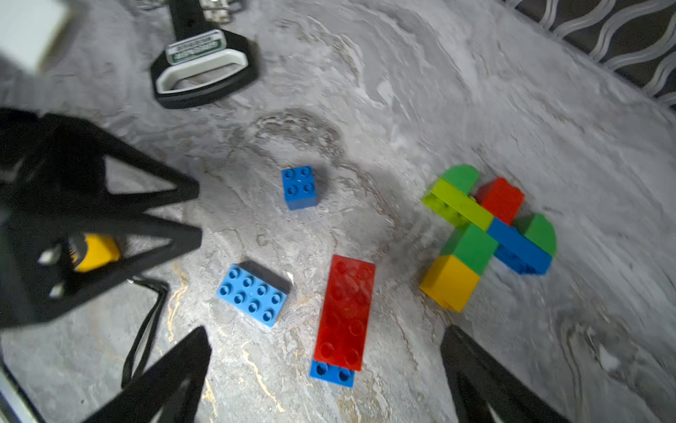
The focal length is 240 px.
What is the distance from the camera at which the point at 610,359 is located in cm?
24.2

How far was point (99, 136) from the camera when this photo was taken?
0.498ft

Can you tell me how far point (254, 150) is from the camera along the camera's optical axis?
288 mm

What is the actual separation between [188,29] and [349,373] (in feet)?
1.323

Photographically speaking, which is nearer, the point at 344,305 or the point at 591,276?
the point at 344,305

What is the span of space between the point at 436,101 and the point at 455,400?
1.006 ft

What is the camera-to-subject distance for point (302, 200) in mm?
239

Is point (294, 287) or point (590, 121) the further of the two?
point (590, 121)

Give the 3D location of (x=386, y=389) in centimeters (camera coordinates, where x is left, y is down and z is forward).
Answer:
(-5.8, 16.7, 23.3)

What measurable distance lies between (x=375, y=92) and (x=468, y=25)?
173 mm

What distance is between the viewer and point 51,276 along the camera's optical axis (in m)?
0.109

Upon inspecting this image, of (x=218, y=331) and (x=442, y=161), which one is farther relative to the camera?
(x=442, y=161)

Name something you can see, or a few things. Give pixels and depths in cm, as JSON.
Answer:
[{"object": "half-built fork", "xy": [486, 226], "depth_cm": 23.8}, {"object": "long red brick", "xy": [345, 311], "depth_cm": 15.7}, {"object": "table", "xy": [476, 92], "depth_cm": 31.0}]

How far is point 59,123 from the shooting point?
5.44 inches

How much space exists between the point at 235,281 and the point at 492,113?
359 mm

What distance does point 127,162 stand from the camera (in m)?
0.161

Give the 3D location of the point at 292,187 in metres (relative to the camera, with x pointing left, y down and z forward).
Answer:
(0.035, -0.018, 0.235)

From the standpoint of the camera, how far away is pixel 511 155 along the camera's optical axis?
29.1cm
